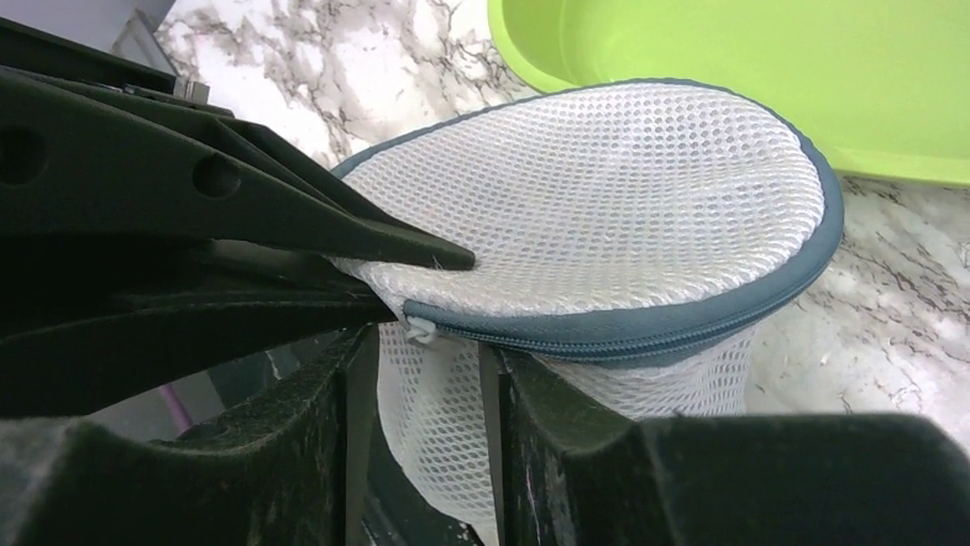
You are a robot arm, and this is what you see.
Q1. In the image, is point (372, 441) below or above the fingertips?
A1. below

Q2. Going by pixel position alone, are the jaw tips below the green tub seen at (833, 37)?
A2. yes

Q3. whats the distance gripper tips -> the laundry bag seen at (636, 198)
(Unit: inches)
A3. approximately 3.0in

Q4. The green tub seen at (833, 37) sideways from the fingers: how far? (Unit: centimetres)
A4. right by 19.5cm

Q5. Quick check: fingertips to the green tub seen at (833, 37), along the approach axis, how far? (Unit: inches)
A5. approximately 6.5in

